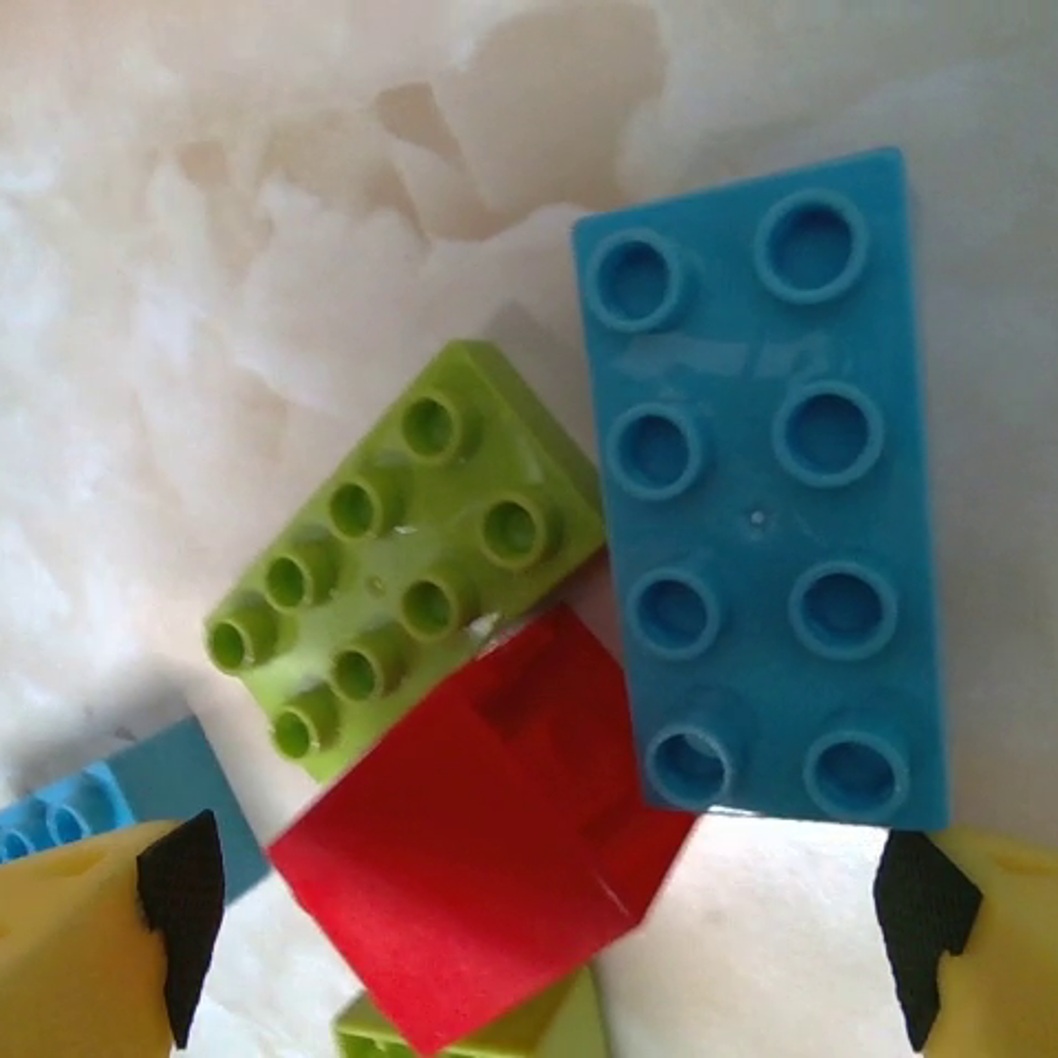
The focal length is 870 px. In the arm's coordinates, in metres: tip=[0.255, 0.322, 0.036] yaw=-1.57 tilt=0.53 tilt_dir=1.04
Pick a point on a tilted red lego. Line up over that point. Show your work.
Tilted red lego: pixel (486, 858)
Spot straight below the gripper: (546, 865)
Offset right in the image ≈ -0.006 m
Offset up in the image ≈ 0.000 m
Image right, in the arm's axes = (cos(yaw), sin(yaw)) = (cos(-1.57), sin(-1.57)) = (0.001, -1.000)
Image up, in the arm's axes = (-sin(yaw), cos(yaw)) = (1.000, 0.001)
Move = offset right × image right + offset up × image up = -0.006 × (0.001, -1.000) + 0.000 × (1.000, 0.001) = (0.000, 0.006) m
Goal = tip + move = (0.255, 0.322) + (0.000, 0.006) = (0.255, 0.328) m
Length of the move = √(0.000² + 0.006²) = 0.006 m
Already lined up (within 0.02 m)? 0.006 < 0.02, so yes
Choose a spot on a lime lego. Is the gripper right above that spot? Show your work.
Lime lego: pixel (408, 574)
Spot straight below the gripper: (546, 865)
Offset right in the image ≈ -0.028 m
Offset up in the image ≈ 0.025 m
Image right, in the arm's axes = (cos(yaw), sin(yaw)) = (cos(-1.57), sin(-1.57)) = (0.001, -1.000)
Image up, in the arm's axes = (-sin(yaw), cos(yaw)) = (1.000, 0.001)
Move = offset right × image right + offset up × image up = -0.028 × (0.001, -1.000) + 0.025 × (1.000, 0.001) = (0.025, 0.028) m
Goal = tip + move = (0.255, 0.322) + (0.025, 0.028) = (0.280, 0.350) m
Length of the move = √(0.025² + 0.028²) = 0.038 m
Lined up (within 0.02 m)? 0.038 ≥ 0.02, so no
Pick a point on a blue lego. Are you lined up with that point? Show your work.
Blue lego: pixel (761, 494)
Spot straight below the gripper: (546, 865)
Offset right in the image ≈ 0.020 m
Offset up in the image ≈ 0.040 m
Image right, in the arm's axes = (cos(yaw), sin(yaw)) = (cos(-1.57), sin(-1.57)) = (0.001, -1.000)
Image up, in the arm's axes = (-sin(yaw), cos(yaw)) = (1.000, 0.001)
Move = offset right × image right + offset up × image up = 0.020 × (0.001, -1.000) + 0.040 × (1.000, 0.001) = (0.040, -0.020) m
Goal = tip + move = (0.255, 0.322) + (0.040, -0.020) = (0.295, 0.302) m
Length of the move = √(0.040² + (-0.020)²) = 0.045 m
Lined up (within 0.02 m)? 0.045 ≥ 0.02, so no
